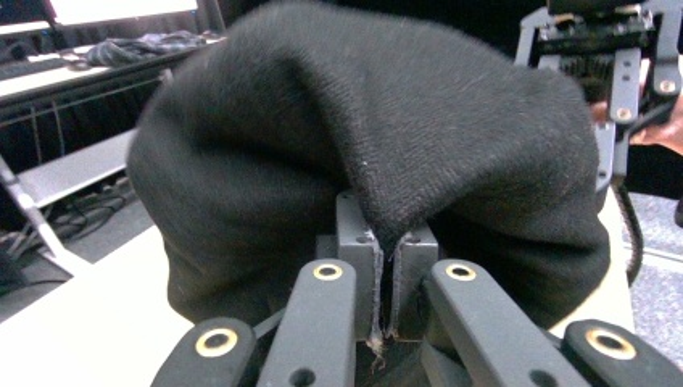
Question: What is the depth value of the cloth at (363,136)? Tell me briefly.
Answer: About 8.0 cm.

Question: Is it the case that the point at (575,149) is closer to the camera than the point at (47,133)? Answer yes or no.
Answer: yes

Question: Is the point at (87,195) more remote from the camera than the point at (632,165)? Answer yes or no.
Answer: yes

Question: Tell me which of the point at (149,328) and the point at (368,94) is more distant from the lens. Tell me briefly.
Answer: The point at (149,328).

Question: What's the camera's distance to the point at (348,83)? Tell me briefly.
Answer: Roughly 8.2 cm from the viewpoint.

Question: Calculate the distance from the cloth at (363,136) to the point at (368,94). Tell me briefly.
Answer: Around 1.2 cm, point to point.

